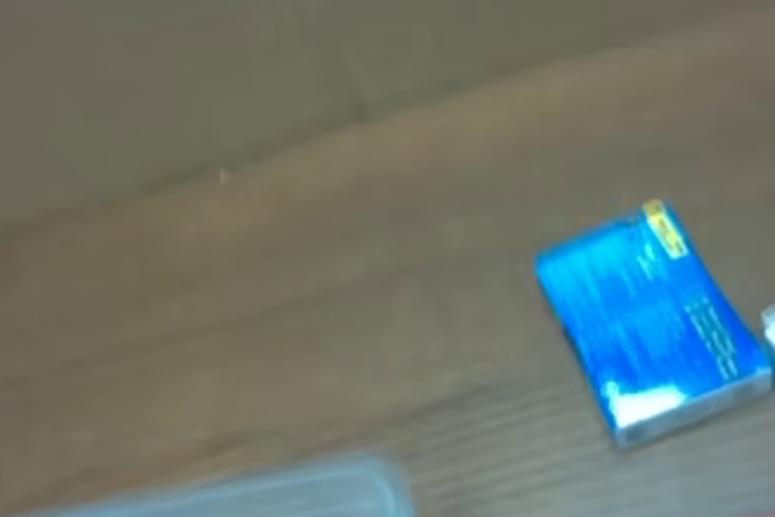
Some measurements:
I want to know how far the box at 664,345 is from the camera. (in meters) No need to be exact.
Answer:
I'd say 0.39 m.
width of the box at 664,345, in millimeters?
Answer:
About 79 mm, judging by the image.
